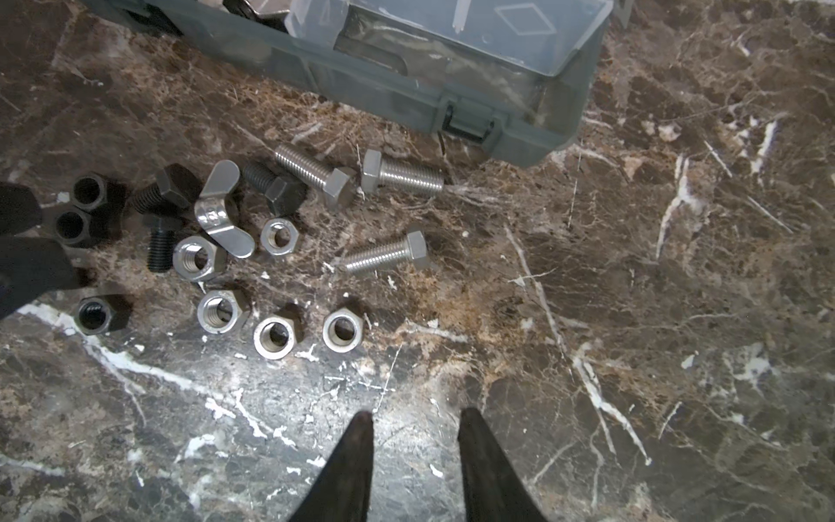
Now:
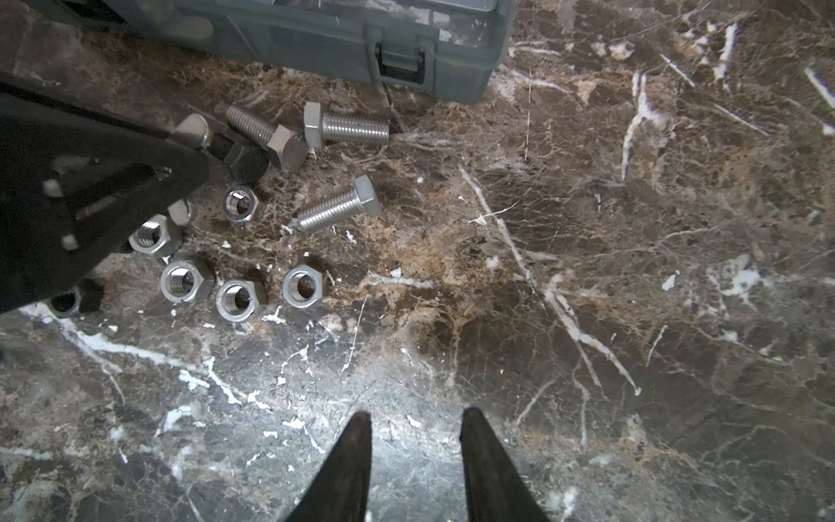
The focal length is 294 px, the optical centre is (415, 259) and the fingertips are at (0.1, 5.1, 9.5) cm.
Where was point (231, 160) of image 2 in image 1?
[274, 194]
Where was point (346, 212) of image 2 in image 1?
[393, 260]
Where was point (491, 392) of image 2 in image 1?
[512, 449]
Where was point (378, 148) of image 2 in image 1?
[427, 197]
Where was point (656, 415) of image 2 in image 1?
[662, 485]
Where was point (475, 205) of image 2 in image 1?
[516, 265]
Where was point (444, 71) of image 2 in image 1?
[508, 142]
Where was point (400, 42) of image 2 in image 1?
[474, 113]
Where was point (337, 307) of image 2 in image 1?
[372, 351]
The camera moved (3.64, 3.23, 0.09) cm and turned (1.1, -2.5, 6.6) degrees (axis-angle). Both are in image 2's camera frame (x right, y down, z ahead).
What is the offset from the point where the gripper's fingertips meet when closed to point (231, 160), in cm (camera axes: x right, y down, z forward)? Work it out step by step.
Match in image 1: (274, 194)
Lens distortion: small
Without the rotation = (274, 194) rotated by (-1.1, 2.5, -6.6) degrees = (284, 217)
Disparity in y = 217 - 160 = 57 px
Pixels from centre = 217 - 259 = -42 px
Depth = (focal length * move down - pixels from centre * move ahead) / disparity = (294 * 3.23 - (-42) * 0.09) / 57 = (949.62 - (-3.78)) / 57 = 953.4 / 57 = 16.7 cm
Right of the camera ≈ -10.5 cm
Down from the camera ≈ -5.2 cm
From the fingertips = (right, down, depth) - fingertips = (-10.5, -5.2, 16.7) - (0.1, 5.1, 9.5) = (-10.6, -10.3, 7.2) cm
Between the fingers? no
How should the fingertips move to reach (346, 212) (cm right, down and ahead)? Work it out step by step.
Match in image 1: (393, 260)
Lens distortion: small
Without the rotation = (393, 260) rotated by (-1.1, 2.5, -6.6) degrees = (406, 267)
Disparity in x = 406 - 346 = 60 px
Pixels from centre = 406 - 415 = -9 px
Depth = (focal length * move right - pixels from centre * move ahead) / disparity = (294 * 3.64 - (-9) * 0.09) / 60 = (1070.16 - (-0.81)) / 60 = 1070.97 / 60 = 17.8 cm
Right of the camera = (x - centre x) * depth / focal length = (346 - 415) * 17.8 / 294 = -4.2 cm
Down from the camera = (y - centre y) * depth / focal length = (212 - 259) * 17.8 / 294 = -2.8 cm
From the fingertips = (right, down, depth) - fingertips = (-4.2, -2.8, 17.8) - (0.1, 5.1, 9.5) = (-4.3, -7.9, 8.3) cm
Between the fingers? no
